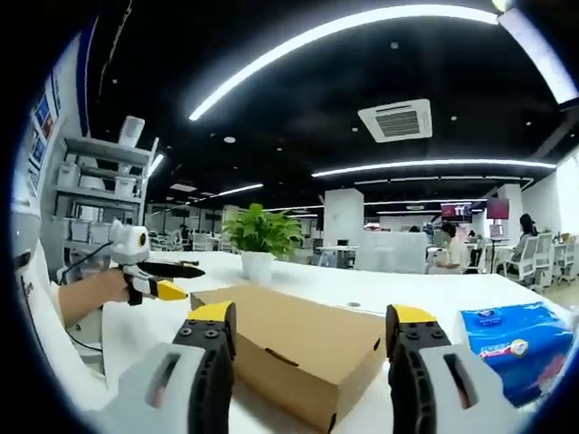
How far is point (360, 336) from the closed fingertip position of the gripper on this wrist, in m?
0.101

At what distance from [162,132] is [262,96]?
2.039 m

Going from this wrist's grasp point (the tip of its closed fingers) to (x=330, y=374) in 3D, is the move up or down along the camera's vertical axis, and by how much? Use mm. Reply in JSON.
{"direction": "down", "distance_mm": 67}

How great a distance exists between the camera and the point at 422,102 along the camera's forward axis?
1593 millimetres

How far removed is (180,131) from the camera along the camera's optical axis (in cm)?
251.7

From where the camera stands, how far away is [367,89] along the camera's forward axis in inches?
69.99

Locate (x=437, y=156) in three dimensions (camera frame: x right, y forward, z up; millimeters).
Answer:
(2582, 2927, 1242)

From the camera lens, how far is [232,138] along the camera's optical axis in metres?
2.962

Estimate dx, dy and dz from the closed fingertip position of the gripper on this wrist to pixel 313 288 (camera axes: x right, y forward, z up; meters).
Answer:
(0.021, 0.578, -0.210)

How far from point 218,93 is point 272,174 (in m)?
2.827

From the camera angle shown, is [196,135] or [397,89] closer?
[397,89]

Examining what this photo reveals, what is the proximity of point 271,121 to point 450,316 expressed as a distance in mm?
2947

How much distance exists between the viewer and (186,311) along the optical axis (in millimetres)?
367

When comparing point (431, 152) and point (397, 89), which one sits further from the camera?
point (431, 152)

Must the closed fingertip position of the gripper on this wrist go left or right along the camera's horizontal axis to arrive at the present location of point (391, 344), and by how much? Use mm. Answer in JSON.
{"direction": "right", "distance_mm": 34}

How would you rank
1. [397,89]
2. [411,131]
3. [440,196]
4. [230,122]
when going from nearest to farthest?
[397,89]
[411,131]
[230,122]
[440,196]

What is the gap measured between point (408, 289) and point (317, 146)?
3051 millimetres

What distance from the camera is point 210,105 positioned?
1919mm

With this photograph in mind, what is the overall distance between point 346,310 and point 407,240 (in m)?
0.970

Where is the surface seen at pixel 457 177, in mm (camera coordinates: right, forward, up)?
(3892, 3649, 1094)

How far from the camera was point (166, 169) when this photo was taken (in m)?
3.762

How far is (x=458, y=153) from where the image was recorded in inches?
102.40

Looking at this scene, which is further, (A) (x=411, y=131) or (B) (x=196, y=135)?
(B) (x=196, y=135)

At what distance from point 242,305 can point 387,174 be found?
186.38 inches

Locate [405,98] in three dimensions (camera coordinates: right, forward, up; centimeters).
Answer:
(124.1, 175.7, 151.2)

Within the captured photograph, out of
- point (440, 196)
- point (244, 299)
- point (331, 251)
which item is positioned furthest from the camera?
point (440, 196)

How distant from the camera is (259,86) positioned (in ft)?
5.989
